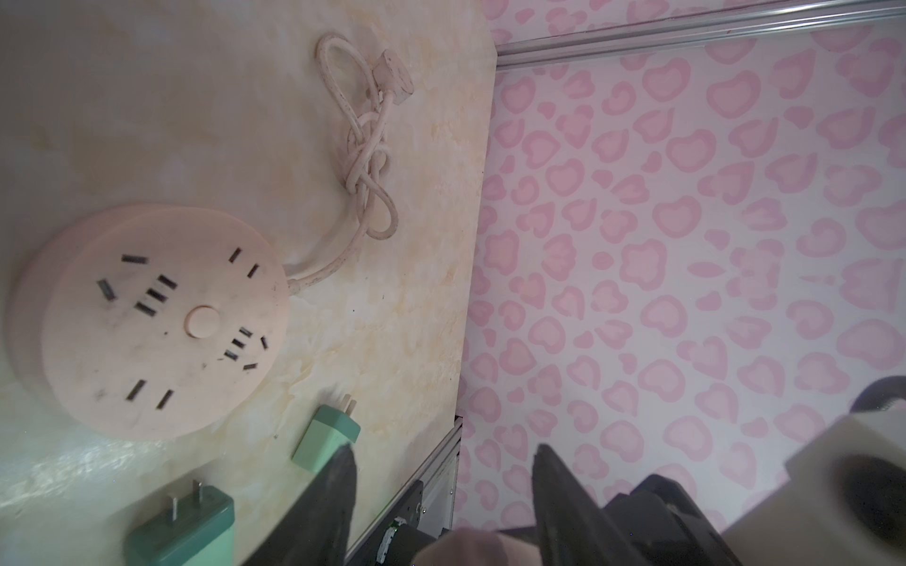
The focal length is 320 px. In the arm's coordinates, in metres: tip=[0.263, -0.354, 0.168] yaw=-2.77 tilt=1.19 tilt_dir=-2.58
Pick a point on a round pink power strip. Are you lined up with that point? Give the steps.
Round pink power strip: at (149, 313)
Spot straight below the gripper: (176, 371)
Offset right in the image ≈ -0.004 m
Offset up in the image ≈ 0.028 m
Image right, in the arm's axes = (cos(yaw), sin(yaw)) = (cos(-2.77), sin(-2.77)) = (-0.932, -0.363)
Image up, in the arm's axes = (-sin(yaw), cos(yaw)) = (0.363, -0.932)
Move = offset right × image right + offset up × image up = -0.004 × (-0.932, -0.363) + 0.028 × (0.363, -0.932) = (0.014, -0.025) m
Target = tip + move = (0.263, -0.354) + (0.014, -0.025) = (0.277, -0.379) m
Distance to move = √(0.014² + (-0.025)²) = 0.029 m
Lined up (within 0.02 m)? 0.029 ≥ 0.02, so no
